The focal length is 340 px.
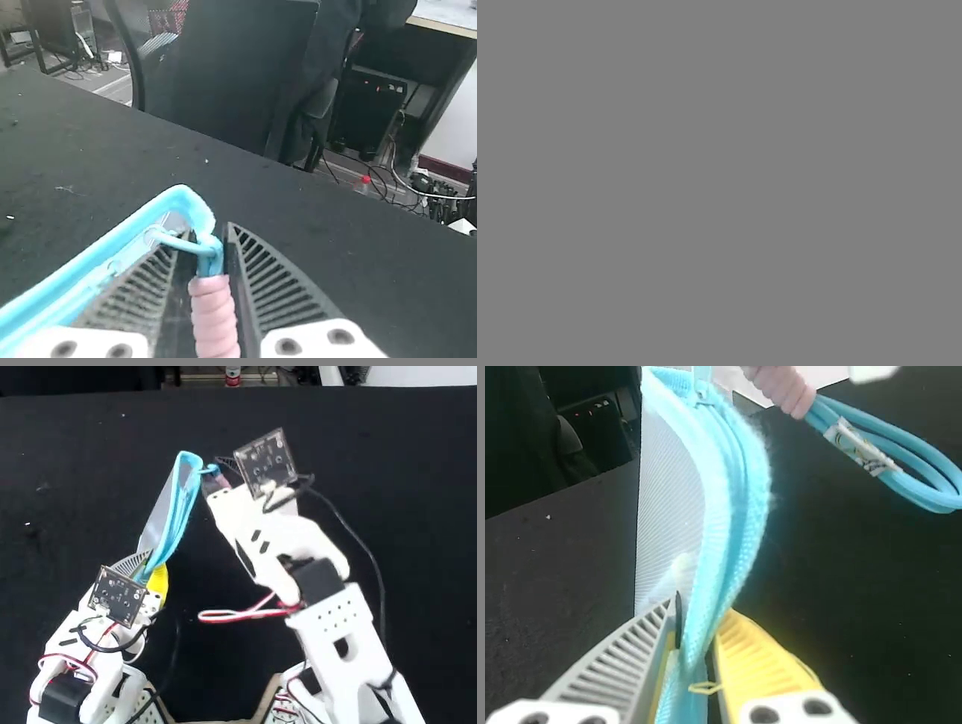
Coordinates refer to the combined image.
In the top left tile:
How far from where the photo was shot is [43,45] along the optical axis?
74.60 inches

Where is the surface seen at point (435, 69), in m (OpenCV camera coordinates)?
(0.608, -0.319, 1.021)

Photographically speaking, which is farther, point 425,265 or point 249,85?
point 249,85

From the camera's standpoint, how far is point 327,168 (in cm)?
124.3

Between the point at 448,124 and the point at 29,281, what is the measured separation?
4.025ft

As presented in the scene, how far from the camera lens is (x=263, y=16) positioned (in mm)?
597

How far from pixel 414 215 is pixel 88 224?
390 millimetres

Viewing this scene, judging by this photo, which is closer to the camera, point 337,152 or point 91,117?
point 91,117

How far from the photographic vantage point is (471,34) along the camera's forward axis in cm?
83.6

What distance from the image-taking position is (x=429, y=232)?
40.2 cm

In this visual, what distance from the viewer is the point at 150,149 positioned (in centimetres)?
48.0

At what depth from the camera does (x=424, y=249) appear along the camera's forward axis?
38.5 centimetres

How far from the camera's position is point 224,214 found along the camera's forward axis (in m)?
0.403

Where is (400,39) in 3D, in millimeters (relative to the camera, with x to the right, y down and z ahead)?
(493, -404, 1003)

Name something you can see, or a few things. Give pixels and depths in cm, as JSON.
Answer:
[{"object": "dark chair", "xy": [224, 67], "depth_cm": 69.7}]

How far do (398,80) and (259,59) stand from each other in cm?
60.0

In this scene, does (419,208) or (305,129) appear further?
(419,208)

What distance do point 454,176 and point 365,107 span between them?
1.289ft
